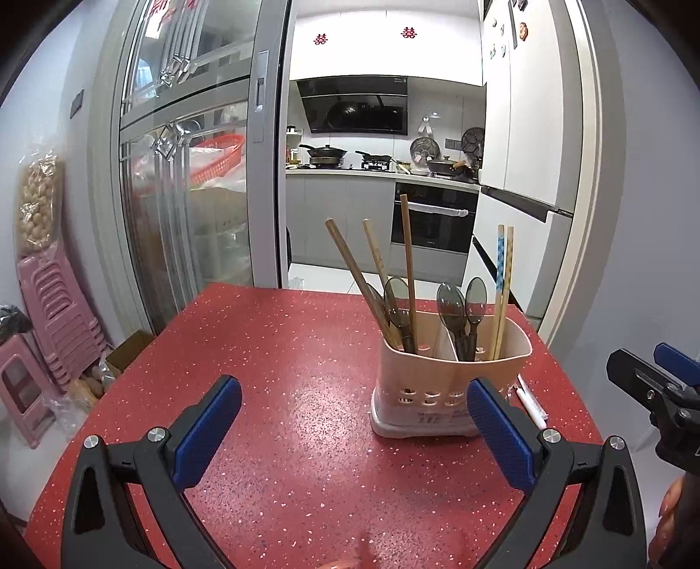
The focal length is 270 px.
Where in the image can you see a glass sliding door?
(183, 197)

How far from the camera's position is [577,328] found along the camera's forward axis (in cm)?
44.6

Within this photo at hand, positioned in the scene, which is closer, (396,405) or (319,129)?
(396,405)

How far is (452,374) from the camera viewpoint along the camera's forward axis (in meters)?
0.161

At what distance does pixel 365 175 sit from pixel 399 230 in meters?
0.443

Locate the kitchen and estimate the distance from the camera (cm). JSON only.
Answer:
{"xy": [384, 184], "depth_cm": 167.3}

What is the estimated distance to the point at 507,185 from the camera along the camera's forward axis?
2.742 ft

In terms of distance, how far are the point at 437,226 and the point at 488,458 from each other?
1.713 meters

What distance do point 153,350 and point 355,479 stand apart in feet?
0.924

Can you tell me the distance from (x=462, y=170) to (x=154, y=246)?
5.968ft

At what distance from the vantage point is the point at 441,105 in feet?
5.627

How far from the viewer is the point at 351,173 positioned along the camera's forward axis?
5.533ft

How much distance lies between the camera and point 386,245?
6.054 feet

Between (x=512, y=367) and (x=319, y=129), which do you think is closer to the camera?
(x=512, y=367)

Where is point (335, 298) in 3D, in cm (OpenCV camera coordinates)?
(-2.9, -0.2, 43.2)

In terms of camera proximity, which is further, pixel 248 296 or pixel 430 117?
pixel 430 117

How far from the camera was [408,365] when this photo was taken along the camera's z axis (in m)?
0.166

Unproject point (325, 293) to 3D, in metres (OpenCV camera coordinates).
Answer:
(-0.046, -0.010, 0.445)

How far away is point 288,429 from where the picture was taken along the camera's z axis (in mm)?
201

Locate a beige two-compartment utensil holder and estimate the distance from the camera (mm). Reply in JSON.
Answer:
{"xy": [437, 394], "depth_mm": 172}
